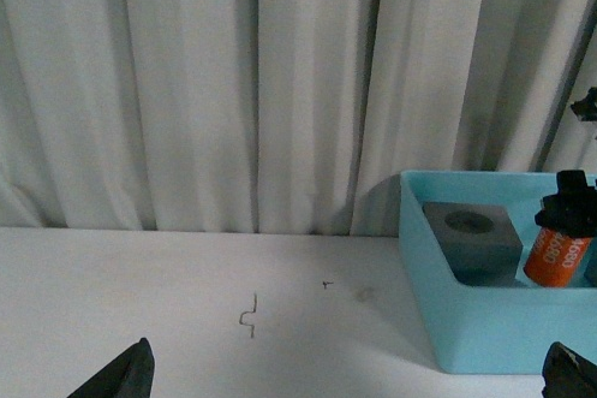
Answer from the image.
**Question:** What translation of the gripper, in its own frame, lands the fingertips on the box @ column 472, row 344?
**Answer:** Right by 14.3 centimetres; down by 20.7 centimetres; forward by 23.3 centimetres.

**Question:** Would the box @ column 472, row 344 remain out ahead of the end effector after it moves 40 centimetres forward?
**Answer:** No.

